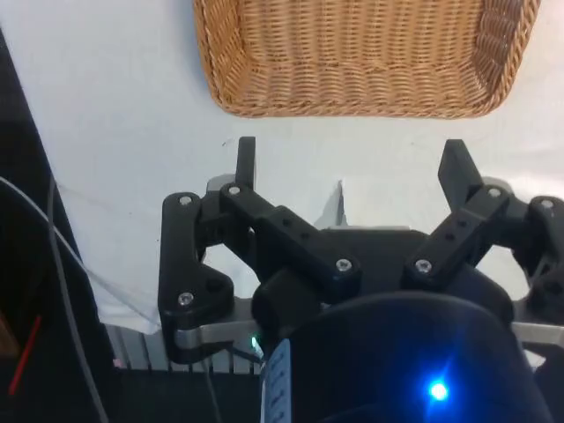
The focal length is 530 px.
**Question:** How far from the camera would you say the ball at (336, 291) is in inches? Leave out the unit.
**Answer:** not in frame

**Question:** Point to the basket, then give the depth in inches.
**Answer:** (361, 57), 21.9 inches

